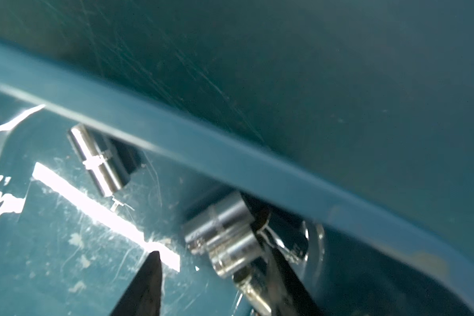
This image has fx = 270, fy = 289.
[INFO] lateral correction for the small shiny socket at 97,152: Left
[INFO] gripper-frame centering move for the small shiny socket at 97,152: 40 millimeters to the left; 37 millimeters up
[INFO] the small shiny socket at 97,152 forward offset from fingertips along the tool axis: 17 millimeters
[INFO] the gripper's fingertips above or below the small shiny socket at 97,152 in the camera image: Below
